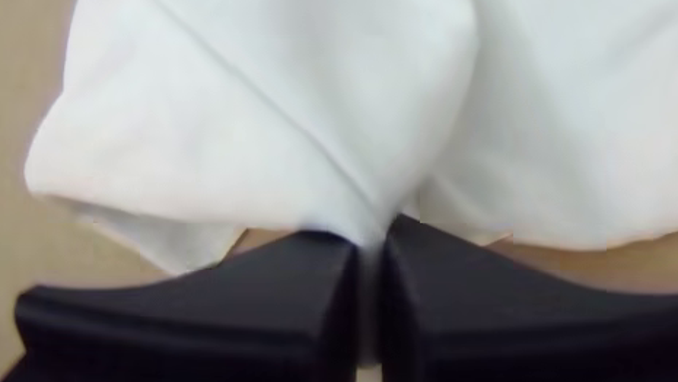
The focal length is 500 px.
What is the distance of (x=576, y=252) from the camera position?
165 millimetres

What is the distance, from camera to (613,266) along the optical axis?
0.538 ft

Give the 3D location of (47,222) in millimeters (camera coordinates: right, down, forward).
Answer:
(-154, 23, 234)

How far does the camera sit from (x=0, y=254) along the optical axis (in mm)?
250

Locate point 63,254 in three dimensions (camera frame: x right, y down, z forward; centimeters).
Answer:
(-14.3, 3.9, 23.3)

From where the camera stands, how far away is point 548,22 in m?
0.148

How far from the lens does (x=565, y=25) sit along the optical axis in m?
0.148

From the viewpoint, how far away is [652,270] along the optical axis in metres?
0.162

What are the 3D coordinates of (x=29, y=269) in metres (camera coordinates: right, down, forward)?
(-0.173, 0.052, 0.243)

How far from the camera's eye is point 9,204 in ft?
0.795

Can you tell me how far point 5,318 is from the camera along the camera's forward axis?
257 mm

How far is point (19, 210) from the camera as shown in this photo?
0.240 m
